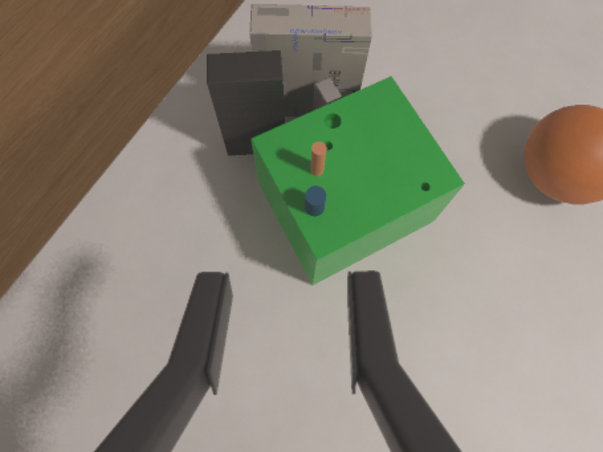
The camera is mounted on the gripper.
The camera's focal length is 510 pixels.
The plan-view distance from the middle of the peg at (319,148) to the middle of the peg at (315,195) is 22 mm.
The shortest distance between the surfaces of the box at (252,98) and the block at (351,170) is 13 mm.
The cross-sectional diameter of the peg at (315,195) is 11 mm.
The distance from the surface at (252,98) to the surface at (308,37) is 48 mm.
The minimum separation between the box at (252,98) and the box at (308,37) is 9 mm.
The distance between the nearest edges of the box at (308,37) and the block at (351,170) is 15 mm.
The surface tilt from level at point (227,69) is 0 deg.
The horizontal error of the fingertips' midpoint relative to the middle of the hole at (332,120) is 122 mm.
